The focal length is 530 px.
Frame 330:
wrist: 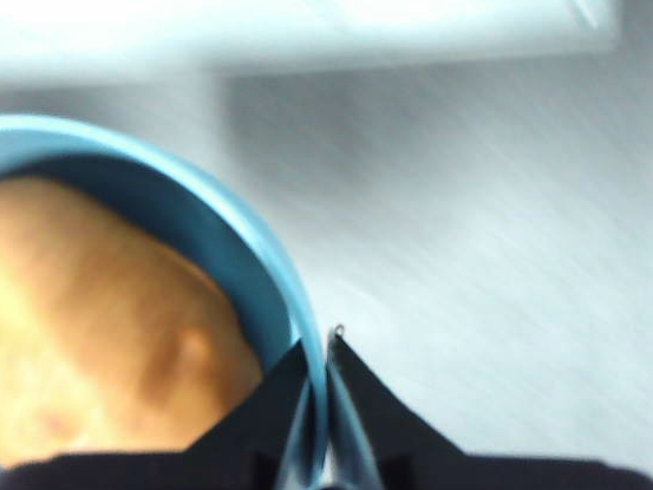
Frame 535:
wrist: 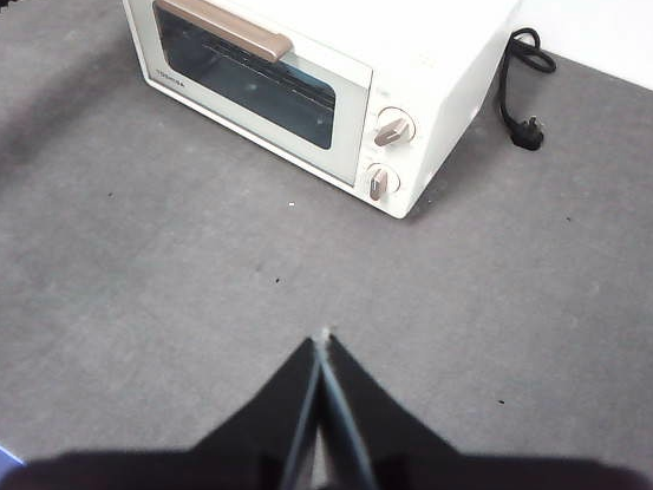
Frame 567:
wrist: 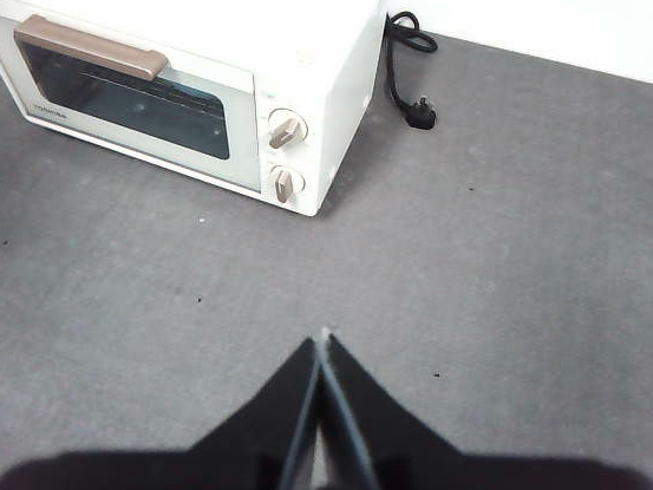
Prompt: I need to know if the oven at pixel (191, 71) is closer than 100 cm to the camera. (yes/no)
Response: Yes

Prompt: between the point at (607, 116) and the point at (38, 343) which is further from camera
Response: The point at (607, 116)

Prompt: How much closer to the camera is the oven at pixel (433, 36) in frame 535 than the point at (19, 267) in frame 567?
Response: 8.0 cm

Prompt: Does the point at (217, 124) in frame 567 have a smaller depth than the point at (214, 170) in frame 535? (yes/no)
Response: Yes

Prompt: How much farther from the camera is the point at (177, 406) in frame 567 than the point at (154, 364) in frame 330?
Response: 35.7 cm

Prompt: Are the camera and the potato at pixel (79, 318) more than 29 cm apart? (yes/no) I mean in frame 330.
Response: No

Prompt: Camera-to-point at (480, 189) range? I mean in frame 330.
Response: 22.1 cm

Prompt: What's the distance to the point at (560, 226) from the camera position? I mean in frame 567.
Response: 63.5 cm

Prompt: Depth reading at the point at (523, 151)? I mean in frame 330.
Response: 21.2 cm

